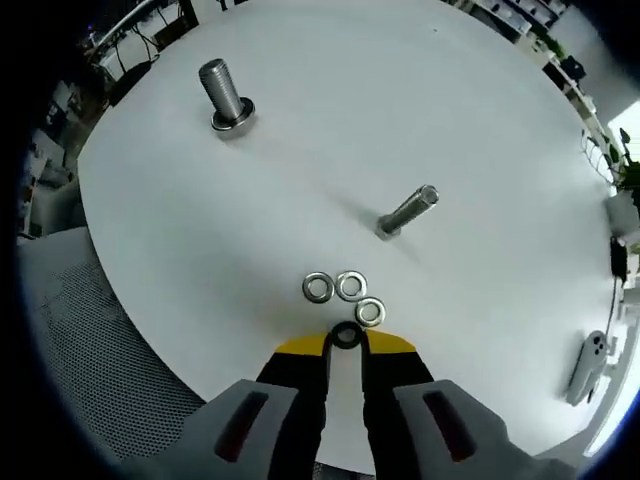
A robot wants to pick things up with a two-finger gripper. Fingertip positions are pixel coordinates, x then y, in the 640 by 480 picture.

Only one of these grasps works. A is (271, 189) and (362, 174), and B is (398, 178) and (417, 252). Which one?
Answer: B

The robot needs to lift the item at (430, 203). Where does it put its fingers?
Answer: [[368, 191], [436, 238]]

